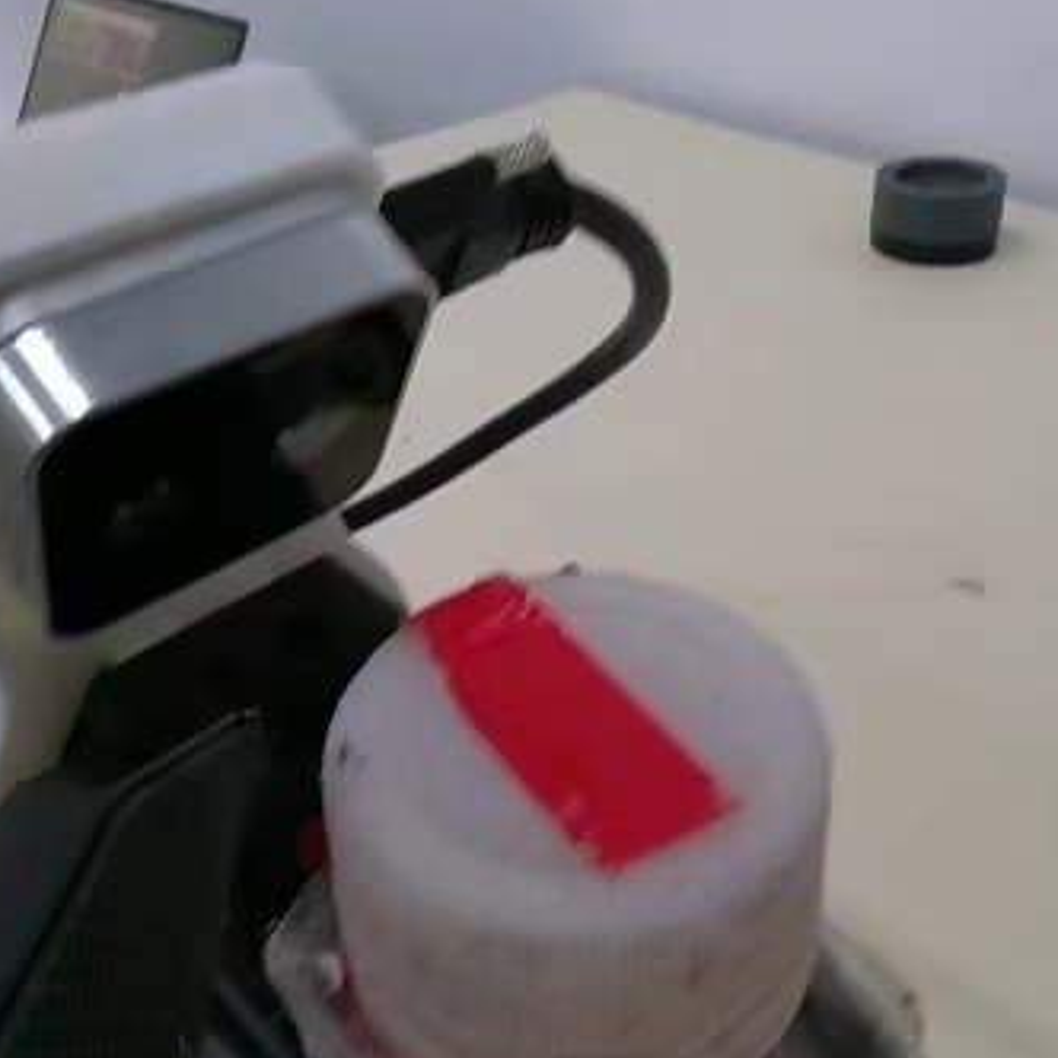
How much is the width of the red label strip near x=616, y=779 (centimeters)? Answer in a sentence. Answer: The width across the red label strip near x=616, y=779 works out to 1.2 centimetres.
